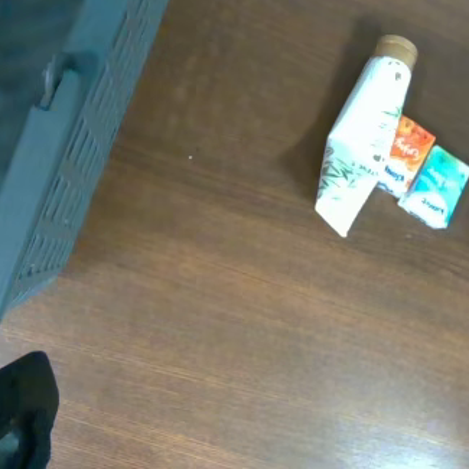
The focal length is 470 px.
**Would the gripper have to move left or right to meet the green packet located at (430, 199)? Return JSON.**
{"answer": "right"}

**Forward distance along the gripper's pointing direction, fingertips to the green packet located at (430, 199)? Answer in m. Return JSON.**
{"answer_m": 0.373}

